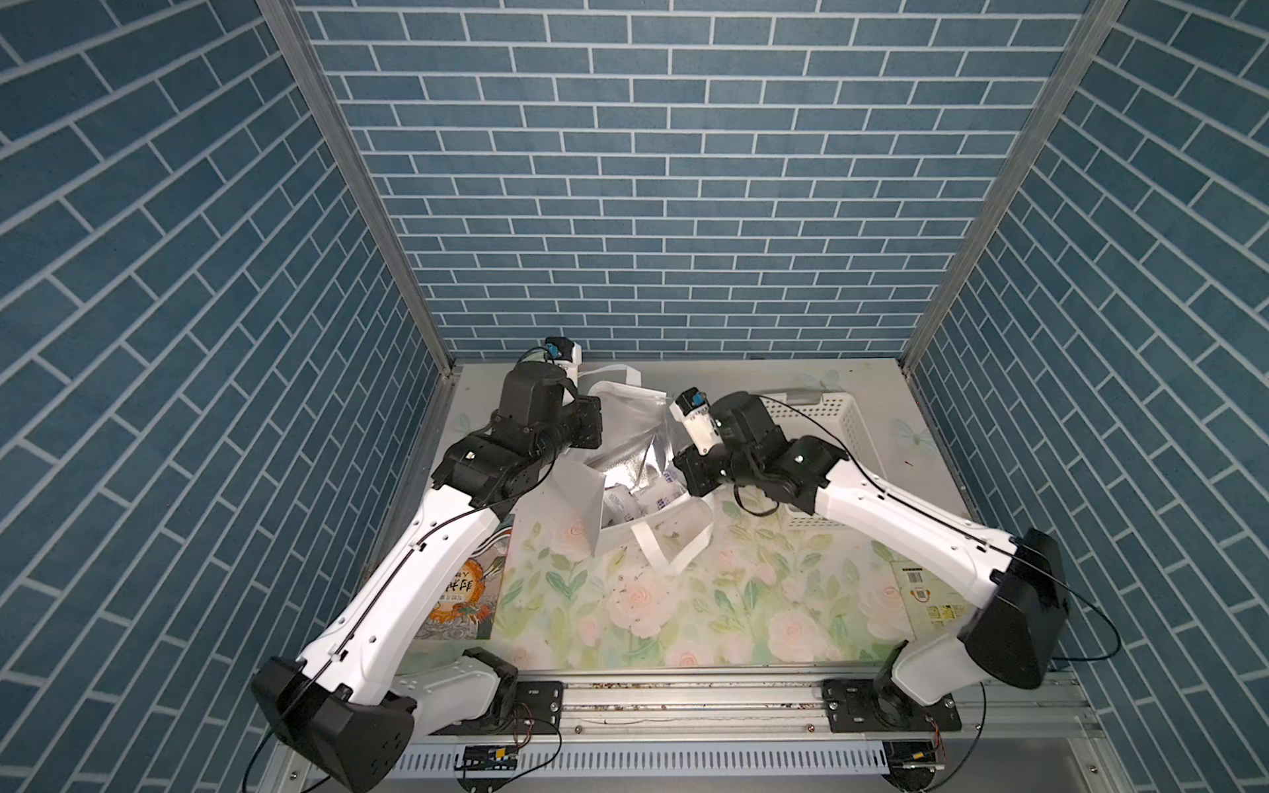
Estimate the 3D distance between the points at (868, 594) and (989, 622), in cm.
46.6
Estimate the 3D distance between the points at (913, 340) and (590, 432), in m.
0.960
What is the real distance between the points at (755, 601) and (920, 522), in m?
0.454
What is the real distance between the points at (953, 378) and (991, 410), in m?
0.142
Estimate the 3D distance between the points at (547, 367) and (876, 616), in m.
0.718
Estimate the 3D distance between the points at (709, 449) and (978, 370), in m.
0.684
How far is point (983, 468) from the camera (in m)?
0.998
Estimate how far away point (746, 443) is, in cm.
60.8
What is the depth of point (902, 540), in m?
0.489
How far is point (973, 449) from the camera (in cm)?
103.0
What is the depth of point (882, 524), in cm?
49.9
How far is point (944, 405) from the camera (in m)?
1.144
